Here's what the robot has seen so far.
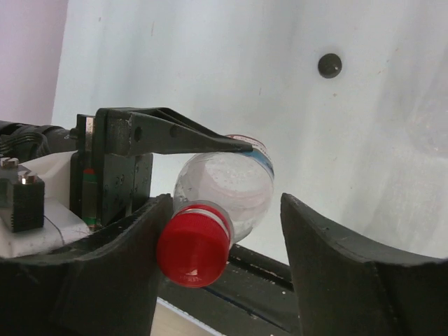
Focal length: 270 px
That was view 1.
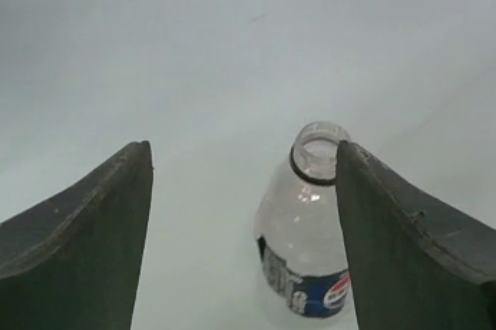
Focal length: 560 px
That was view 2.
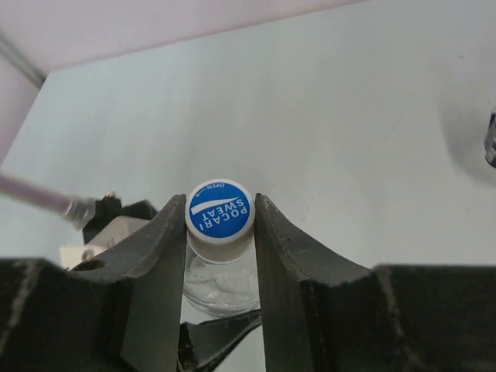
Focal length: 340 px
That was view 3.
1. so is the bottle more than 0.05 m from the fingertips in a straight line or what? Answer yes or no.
No
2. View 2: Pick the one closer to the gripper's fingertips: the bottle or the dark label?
bottle
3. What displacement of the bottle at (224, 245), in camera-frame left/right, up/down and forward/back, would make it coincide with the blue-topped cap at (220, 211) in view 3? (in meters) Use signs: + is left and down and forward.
[+0.001, -0.013, +0.003]
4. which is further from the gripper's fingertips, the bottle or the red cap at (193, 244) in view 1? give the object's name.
red cap
